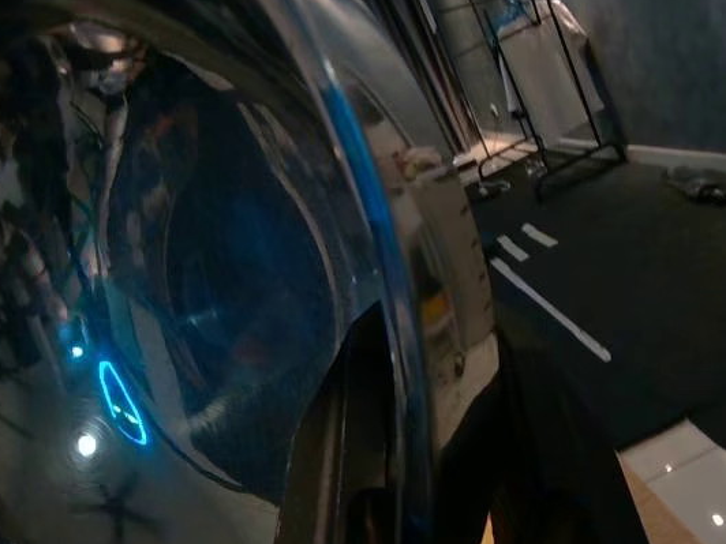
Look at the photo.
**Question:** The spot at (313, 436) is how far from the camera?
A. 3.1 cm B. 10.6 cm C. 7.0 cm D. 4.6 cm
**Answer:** C

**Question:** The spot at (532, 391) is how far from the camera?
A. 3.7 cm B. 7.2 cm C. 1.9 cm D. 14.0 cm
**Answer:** B

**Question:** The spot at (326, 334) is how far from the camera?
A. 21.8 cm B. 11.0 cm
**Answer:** B

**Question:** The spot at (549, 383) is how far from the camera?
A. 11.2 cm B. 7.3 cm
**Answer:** B

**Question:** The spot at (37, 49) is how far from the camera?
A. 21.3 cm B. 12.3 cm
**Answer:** B

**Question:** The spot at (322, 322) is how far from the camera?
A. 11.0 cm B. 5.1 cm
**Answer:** A

